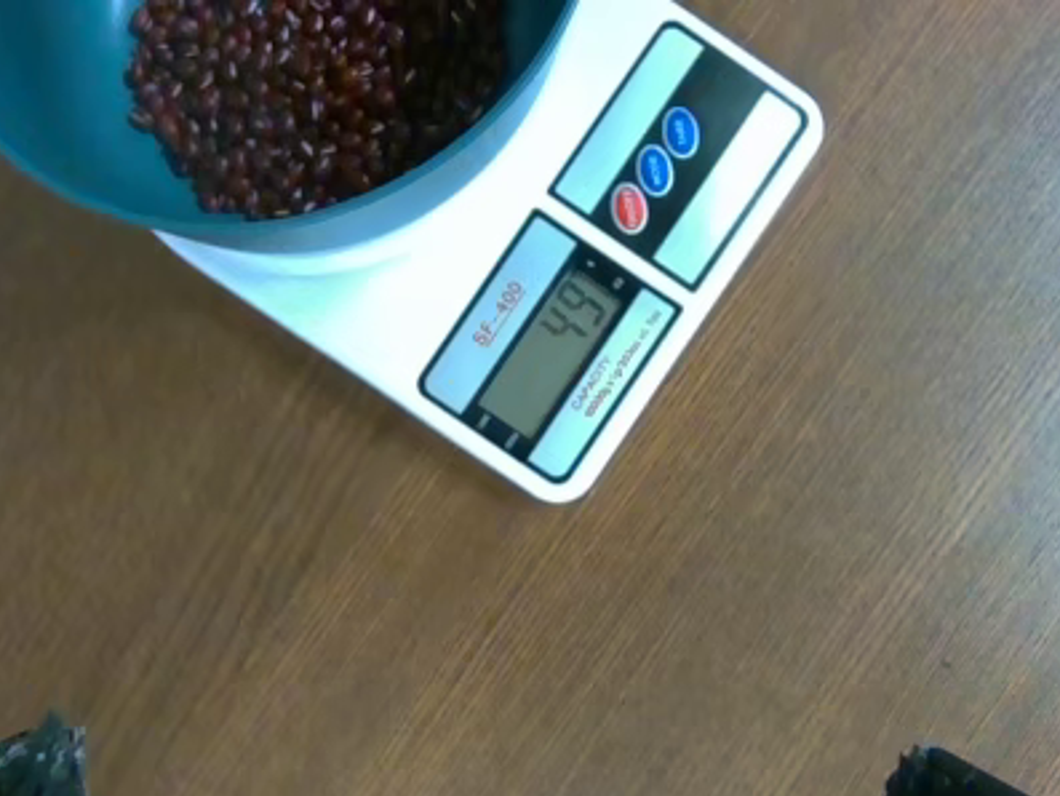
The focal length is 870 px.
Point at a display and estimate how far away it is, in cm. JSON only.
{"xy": [564, 332], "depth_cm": 27.0}
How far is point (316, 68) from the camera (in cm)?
25.4
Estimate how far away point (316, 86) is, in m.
0.254
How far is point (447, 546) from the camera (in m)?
0.287
